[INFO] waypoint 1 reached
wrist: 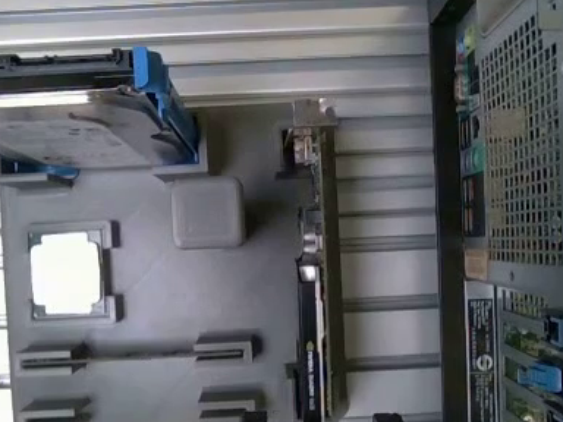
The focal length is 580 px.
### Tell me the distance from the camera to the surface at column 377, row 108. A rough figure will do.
38 cm

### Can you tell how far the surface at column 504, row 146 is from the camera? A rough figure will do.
29 cm

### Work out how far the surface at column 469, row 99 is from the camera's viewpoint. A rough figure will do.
34 cm

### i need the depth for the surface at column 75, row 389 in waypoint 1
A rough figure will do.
36 cm

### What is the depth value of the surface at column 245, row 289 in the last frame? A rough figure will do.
37 cm

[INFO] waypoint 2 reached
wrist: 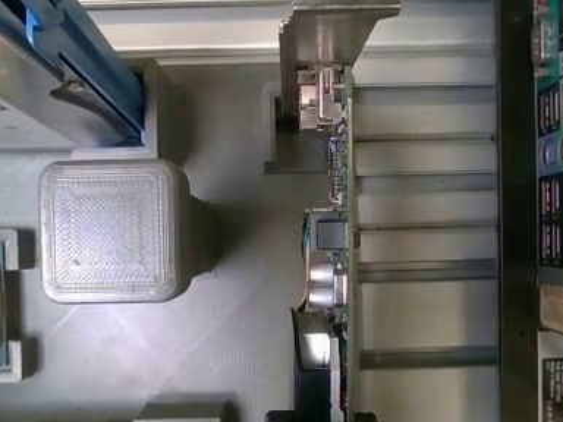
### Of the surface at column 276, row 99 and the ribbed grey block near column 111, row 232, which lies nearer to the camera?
The ribbed grey block near column 111, row 232

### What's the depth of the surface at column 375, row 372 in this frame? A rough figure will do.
26 cm

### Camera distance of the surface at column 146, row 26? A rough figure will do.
27 cm

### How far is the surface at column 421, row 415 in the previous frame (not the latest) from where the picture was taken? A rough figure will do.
37 cm

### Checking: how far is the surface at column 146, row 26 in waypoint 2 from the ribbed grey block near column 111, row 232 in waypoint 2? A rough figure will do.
18 cm

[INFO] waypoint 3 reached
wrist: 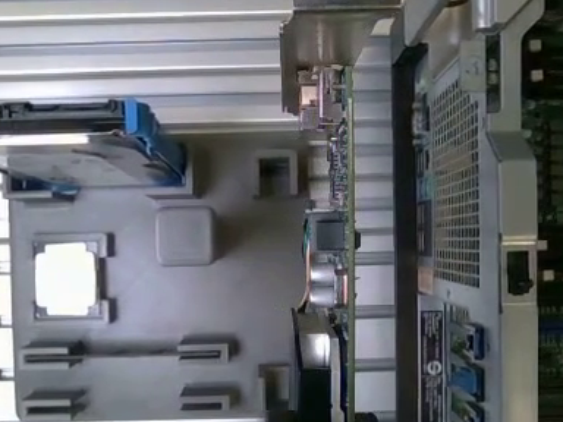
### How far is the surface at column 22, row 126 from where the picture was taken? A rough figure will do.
27 cm

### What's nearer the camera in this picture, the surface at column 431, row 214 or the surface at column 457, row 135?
The surface at column 457, row 135

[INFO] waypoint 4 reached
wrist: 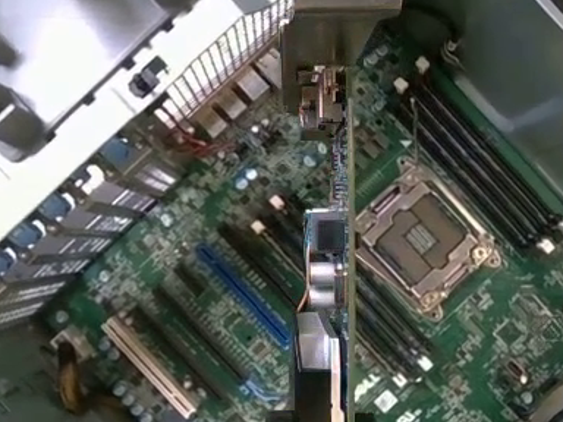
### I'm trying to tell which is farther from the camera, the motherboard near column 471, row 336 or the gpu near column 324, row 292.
The motherboard

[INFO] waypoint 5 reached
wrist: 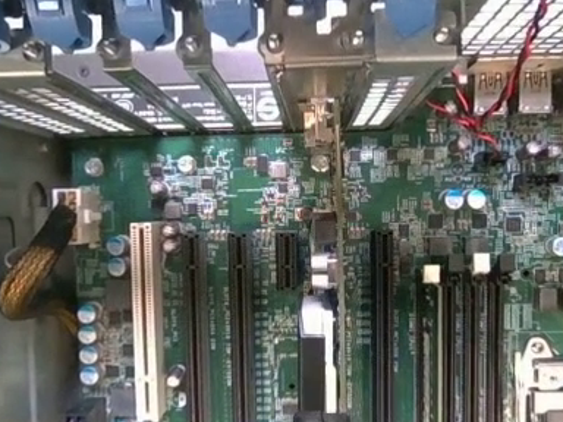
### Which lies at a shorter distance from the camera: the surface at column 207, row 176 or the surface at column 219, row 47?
The surface at column 219, row 47

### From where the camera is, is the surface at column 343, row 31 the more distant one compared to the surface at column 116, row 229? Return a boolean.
False

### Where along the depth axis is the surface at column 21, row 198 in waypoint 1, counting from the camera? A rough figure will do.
37 cm

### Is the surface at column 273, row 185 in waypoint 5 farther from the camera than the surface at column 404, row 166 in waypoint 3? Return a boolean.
False

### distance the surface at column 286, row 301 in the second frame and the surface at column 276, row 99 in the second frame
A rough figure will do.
9 cm

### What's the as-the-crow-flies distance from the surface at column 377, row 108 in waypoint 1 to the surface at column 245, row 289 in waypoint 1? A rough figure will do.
14 cm

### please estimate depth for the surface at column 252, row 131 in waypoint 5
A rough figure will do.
25 cm

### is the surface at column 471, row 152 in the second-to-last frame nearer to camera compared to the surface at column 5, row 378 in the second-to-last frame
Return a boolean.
False

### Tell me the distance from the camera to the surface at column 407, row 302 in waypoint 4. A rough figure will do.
40 cm

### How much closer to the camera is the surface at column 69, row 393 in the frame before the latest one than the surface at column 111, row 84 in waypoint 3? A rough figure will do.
10 cm

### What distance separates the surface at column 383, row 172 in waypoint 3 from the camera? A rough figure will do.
43 cm

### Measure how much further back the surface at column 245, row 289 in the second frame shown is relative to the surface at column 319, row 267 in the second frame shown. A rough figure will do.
9 cm

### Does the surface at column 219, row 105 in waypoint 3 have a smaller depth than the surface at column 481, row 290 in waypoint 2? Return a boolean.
False

